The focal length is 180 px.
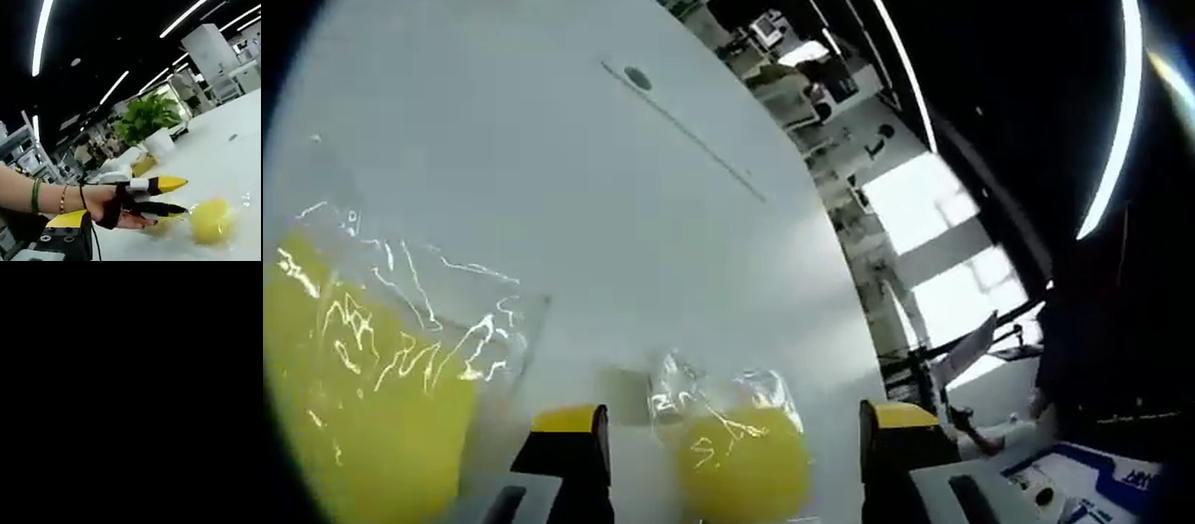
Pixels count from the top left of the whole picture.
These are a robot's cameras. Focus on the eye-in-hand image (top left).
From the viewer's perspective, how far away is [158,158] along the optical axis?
950 millimetres

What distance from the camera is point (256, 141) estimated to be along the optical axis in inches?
16.55

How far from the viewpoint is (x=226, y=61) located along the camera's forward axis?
4567mm

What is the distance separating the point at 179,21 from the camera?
363.4cm

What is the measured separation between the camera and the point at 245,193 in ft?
0.94

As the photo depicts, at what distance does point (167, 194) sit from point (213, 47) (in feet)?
17.93

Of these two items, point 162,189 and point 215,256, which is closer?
point 215,256

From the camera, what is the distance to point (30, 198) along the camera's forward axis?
1.030ft

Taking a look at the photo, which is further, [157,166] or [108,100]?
[108,100]

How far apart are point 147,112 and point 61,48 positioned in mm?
2718

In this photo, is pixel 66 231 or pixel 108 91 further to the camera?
pixel 108 91

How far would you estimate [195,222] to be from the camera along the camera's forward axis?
268mm

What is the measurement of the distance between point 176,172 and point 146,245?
0.33 metres

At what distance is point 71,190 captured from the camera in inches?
13.16

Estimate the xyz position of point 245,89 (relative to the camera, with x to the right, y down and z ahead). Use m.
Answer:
(2.007, -0.764, 2.711)

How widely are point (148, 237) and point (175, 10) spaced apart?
4.12 m

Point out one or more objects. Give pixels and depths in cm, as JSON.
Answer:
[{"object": "potted plant", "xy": [148, 121], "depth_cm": 90.5}]

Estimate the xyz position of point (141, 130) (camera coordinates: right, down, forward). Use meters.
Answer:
(0.054, -0.002, 0.918)
